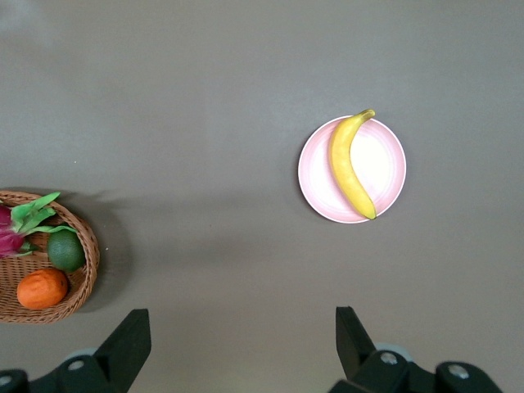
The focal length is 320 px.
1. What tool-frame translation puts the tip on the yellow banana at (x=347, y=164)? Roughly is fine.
right by 161 mm, up by 71 mm and forward by 401 mm
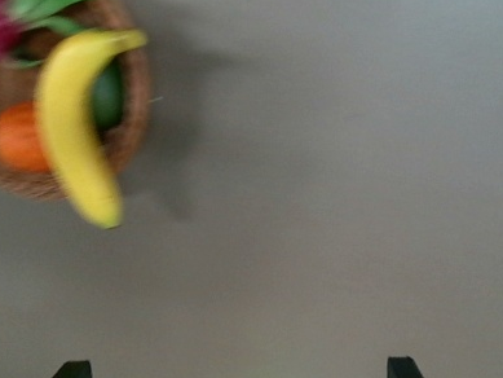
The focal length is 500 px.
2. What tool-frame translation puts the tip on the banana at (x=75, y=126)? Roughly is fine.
left by 159 mm, up by 79 mm and forward by 285 mm
